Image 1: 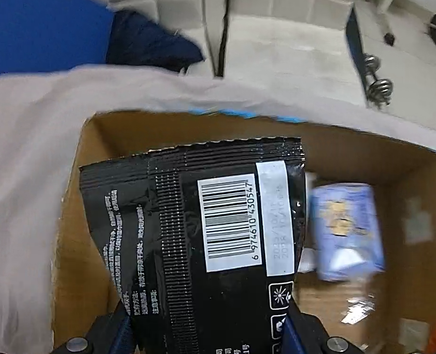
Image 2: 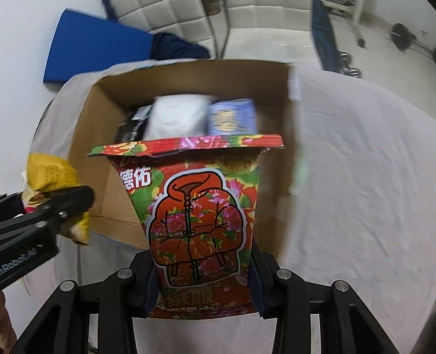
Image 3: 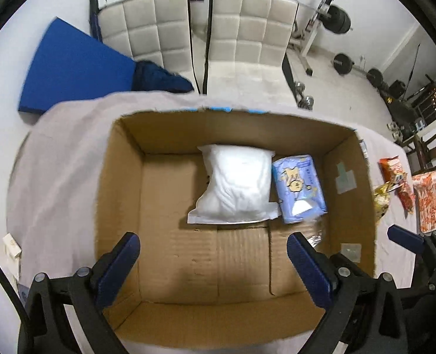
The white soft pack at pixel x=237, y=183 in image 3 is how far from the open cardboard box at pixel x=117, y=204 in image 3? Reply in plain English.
Roughly 0.147 m in a straight line.
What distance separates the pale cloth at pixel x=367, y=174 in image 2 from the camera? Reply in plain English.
The pale cloth at pixel x=367, y=174 in image 2 sits about 0.262 m away.
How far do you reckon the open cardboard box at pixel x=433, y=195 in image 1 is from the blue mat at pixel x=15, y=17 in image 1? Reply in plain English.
Approximately 0.691 m.
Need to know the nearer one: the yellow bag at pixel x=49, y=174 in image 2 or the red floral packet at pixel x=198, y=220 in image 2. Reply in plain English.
The closer one is the red floral packet.
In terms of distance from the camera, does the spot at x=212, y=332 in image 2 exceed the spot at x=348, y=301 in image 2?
Yes
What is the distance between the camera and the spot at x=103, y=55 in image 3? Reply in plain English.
Maybe 0.413 m.
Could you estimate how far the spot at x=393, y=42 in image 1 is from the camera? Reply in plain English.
I'd say 1.452 m.
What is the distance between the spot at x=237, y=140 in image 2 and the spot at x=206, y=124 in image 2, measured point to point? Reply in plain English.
It's about 0.238 m.
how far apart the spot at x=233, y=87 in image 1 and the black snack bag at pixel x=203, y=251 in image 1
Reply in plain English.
Close to 0.287 m.
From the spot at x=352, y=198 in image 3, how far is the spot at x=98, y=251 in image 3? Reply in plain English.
Around 0.332 m, point to point.
